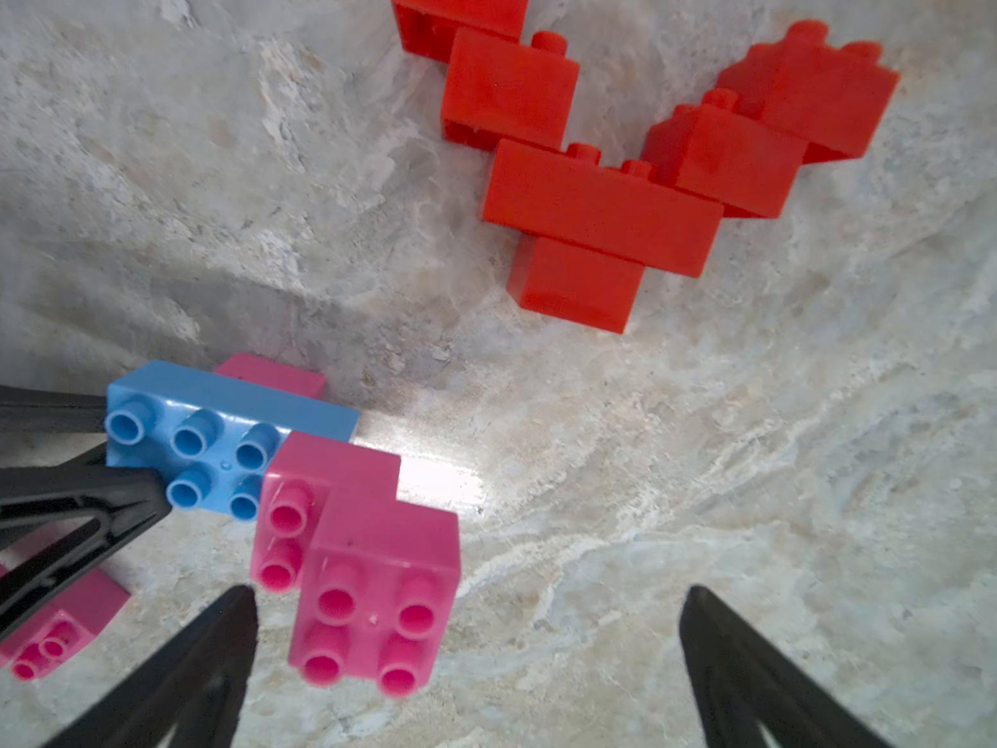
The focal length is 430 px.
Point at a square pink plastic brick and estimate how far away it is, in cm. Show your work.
Position in the image: (381, 580)
Opposite edges: (302, 580), (449, 613)
Span in pixels = sqrt((449 - 302)**2 + (613 - 580)**2) = 151 px
Physical span ~ 3.1 cm
Distance from the camera = focal length * physical span / span in pixels = 430 * 3.1 / 151 = 8.8 cm
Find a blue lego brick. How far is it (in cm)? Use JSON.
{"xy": [197, 424], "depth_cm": 11.5}
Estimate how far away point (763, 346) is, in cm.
16.4
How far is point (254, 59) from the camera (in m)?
0.130
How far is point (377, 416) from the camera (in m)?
0.163
